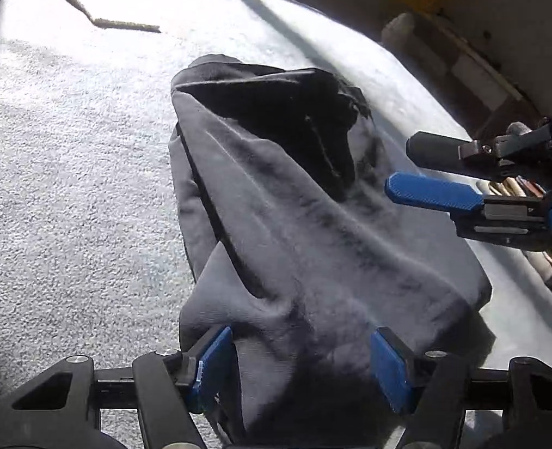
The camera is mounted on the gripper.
In terms of depth, which comes first from the camera: the point at [241, 41] or the point at [157, 189]? Return JSON.
=> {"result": "point at [157, 189]"}
In terms of depth, which comes first from the camera: the grey carpet near [29, 153] or the point at [527, 30]? Return JSON.
=> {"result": "grey carpet near [29, 153]"}
In terms of depth, which comes first from the camera: the point at [55, 157] or the point at [326, 66]? Return JSON.
=> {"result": "point at [55, 157]"}
In terms of depth, which comes first from the camera: the point at [445, 112] or the point at [227, 220]? Return JSON.
=> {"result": "point at [227, 220]"}
For the log: distance between the grey carpet near [29, 153] and the point at [445, 112]? Measure in m. Return JSON.
=> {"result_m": 0.982}
Roughly how far is the point at [157, 189] from the point at [326, 66] in the actual scene? Measure in m. Return JSON.
=> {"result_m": 0.465}
